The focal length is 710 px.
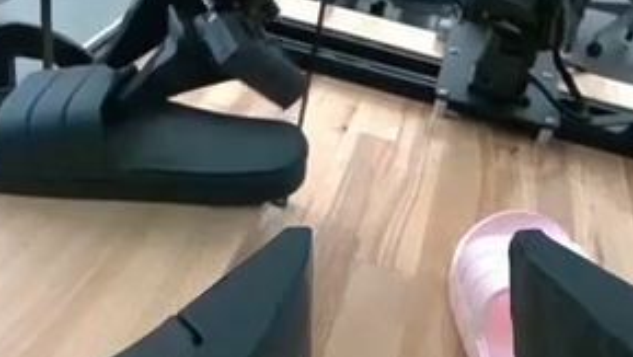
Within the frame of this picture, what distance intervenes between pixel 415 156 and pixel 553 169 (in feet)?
0.446

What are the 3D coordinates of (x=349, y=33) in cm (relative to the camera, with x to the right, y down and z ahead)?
(3.8, -16.2, 79.0)

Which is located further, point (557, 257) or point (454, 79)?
point (454, 79)

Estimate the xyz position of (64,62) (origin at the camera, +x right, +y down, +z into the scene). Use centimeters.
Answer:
(-21.5, -10.0, 61.5)

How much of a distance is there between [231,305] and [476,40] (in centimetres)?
75.7

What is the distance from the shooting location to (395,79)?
2.383 ft

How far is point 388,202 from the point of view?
1.897 ft

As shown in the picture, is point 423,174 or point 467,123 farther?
point 467,123

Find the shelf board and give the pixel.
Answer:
(309, 213)

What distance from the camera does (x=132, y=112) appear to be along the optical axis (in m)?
0.475

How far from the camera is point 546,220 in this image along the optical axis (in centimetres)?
56.7

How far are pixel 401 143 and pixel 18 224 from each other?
0.333 m

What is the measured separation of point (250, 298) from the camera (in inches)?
3.20

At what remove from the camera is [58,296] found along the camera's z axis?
43.1cm

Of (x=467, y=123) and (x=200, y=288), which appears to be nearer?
(x=200, y=288)

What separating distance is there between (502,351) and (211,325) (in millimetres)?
405

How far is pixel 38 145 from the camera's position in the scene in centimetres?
45.2

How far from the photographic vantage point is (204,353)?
6.9 centimetres

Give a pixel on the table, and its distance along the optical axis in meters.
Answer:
[375,334], 0.461 meters
